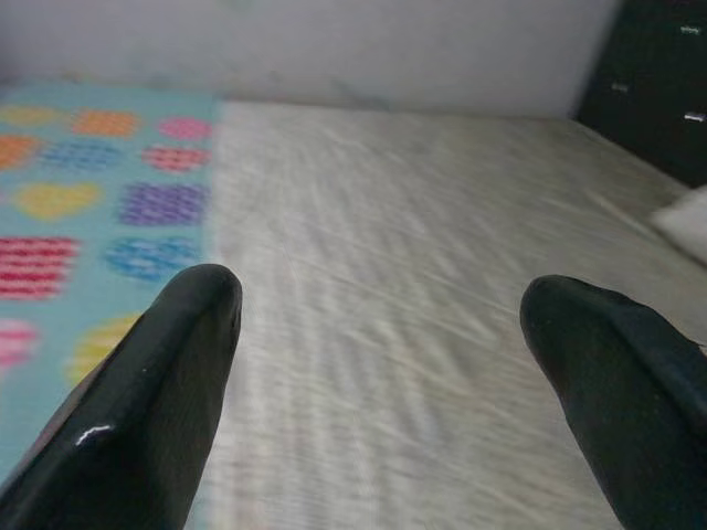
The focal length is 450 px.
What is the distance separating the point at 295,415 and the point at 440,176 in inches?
28.82

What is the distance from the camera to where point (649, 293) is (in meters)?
0.807

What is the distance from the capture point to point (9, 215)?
2.302 ft

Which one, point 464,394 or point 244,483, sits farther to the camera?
point 464,394

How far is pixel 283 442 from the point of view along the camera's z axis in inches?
18.54

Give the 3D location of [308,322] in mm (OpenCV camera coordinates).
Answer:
(-72, 79, 615)

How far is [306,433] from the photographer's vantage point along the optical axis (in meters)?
0.483

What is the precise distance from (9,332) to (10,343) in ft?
0.061

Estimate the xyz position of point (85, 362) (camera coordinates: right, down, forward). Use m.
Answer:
(-0.319, 0.112, 0.514)

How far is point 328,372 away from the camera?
552 mm

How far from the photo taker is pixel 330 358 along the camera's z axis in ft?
1.871

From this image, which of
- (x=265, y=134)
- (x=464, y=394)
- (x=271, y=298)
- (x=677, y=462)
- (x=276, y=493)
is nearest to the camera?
(x=677, y=462)

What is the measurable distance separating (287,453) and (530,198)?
0.833 meters

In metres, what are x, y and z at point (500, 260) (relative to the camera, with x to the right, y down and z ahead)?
(0.253, -0.010, 0.811)

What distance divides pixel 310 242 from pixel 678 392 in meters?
0.722

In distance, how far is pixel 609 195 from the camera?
3.724 feet

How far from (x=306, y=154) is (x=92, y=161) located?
44.3cm

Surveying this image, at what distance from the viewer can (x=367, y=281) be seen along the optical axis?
0.703m

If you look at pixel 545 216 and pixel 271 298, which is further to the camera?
pixel 545 216

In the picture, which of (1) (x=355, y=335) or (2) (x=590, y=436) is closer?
(2) (x=590, y=436)

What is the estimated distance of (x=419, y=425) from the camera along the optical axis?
0.510 meters

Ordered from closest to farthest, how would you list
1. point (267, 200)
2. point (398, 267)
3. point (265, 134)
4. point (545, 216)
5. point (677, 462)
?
point (677, 462) < point (398, 267) < point (267, 200) < point (545, 216) < point (265, 134)

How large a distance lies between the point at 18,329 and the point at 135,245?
0.657ft
